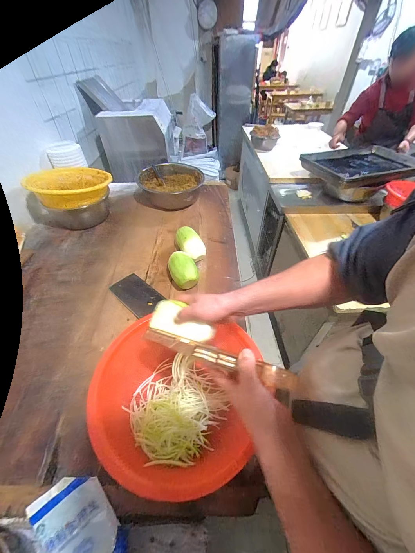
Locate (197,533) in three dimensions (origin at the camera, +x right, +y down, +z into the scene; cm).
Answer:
(-1.6, 44.2, 38.2)

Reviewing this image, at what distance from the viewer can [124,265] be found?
0.792 m

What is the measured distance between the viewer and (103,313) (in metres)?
0.644

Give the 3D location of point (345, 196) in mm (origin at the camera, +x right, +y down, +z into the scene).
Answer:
(776, -452, 1251)

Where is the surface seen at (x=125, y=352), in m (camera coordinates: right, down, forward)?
(-0.188, 0.173, 0.508)

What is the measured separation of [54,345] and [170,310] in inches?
14.02

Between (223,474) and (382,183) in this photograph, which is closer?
(223,474)

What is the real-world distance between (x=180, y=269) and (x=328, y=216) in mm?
983

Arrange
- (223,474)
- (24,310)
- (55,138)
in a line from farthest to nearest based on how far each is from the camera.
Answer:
(55,138)
(24,310)
(223,474)

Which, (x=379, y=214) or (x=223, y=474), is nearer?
(x=223, y=474)

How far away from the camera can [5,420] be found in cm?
46.6

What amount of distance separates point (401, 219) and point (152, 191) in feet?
2.950

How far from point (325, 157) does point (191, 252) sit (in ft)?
3.623

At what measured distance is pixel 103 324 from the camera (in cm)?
61.9

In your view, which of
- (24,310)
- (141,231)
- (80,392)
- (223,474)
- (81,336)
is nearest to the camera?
(223,474)

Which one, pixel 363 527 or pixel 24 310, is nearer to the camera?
pixel 363 527

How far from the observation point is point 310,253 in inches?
45.65

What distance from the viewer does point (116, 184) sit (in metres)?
1.320

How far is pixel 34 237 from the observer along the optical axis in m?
0.950

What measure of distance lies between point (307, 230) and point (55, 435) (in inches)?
48.38

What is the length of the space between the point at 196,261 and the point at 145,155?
4.845 ft

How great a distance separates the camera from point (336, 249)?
37.7 cm

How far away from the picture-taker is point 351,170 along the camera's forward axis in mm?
1276
